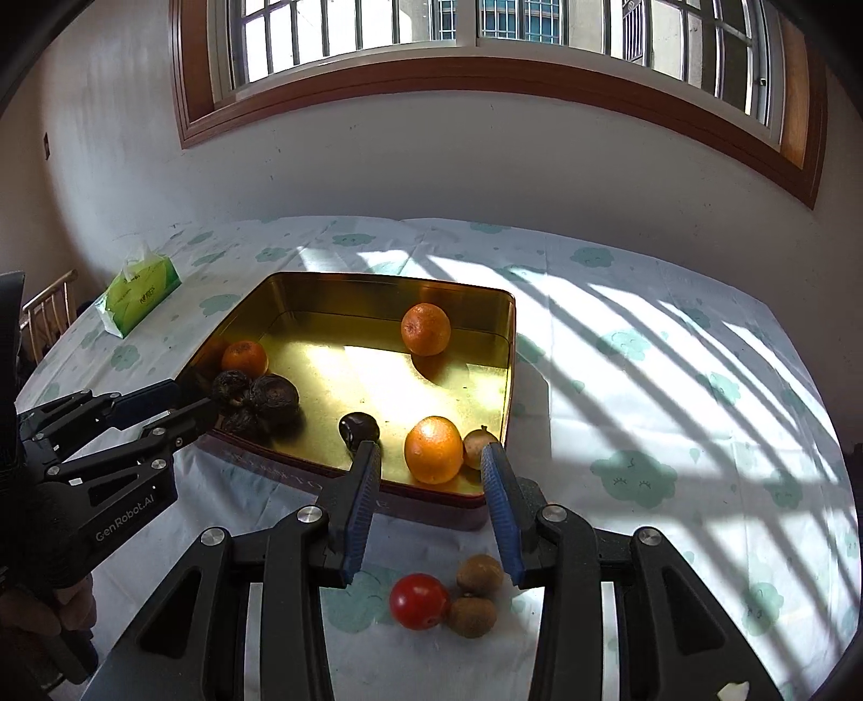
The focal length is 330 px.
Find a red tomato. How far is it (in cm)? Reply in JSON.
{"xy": [418, 597], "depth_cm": 12.8}
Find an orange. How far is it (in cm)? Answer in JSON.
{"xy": [432, 444], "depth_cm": 18.5}
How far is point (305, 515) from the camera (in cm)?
7.4
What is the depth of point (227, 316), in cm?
24.8
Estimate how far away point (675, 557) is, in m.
0.052
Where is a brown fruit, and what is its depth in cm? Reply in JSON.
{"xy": [472, 617], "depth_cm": 12.6}
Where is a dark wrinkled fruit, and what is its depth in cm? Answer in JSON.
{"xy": [357, 427], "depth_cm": 20.6}
